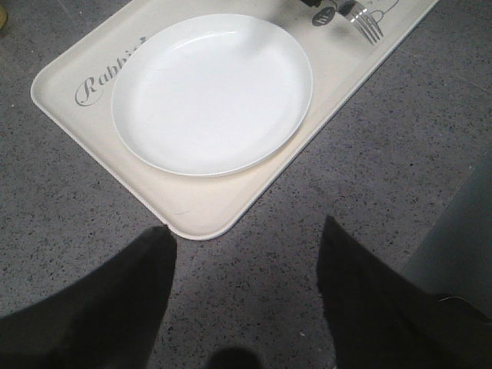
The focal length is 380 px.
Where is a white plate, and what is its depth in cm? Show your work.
Location: (214, 92)
Edge pixels: (113, 94), (310, 94)
Apparent size = 310 - 113 = 197 px
Actual size ≈ 18.3 cm
Depth = focal length · actual size / apparent size = 380 · 18.3 / 197 = 35.3 cm
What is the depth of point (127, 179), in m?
0.328
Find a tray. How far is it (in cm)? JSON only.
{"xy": [71, 90], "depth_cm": 38.9}
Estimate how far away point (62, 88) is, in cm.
39.1
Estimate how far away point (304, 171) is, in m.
0.315
